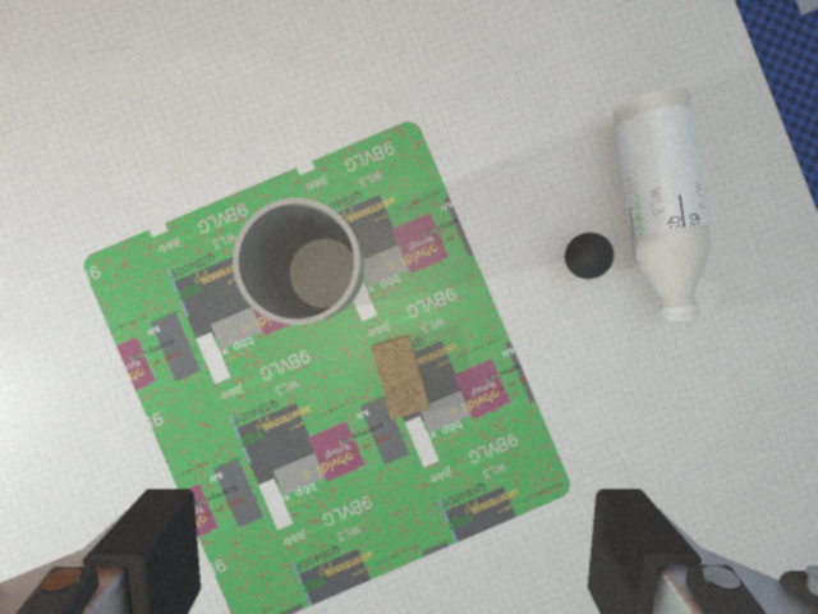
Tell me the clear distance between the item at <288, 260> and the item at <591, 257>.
7.2 in
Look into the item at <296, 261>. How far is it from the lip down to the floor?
4.9 in
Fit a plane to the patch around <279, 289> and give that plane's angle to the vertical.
5°
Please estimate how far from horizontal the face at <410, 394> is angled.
0°
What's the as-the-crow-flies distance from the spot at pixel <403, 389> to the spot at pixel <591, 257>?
8.0 in
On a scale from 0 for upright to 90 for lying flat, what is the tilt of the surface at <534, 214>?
90°
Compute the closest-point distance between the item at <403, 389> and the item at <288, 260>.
1.7 in
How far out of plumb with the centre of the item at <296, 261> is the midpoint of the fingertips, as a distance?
4.2 in
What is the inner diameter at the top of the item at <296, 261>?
3.1 in
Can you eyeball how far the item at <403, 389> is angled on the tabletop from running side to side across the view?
74°
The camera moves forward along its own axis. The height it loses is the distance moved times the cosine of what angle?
1°
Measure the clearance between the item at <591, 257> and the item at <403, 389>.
6.2 in
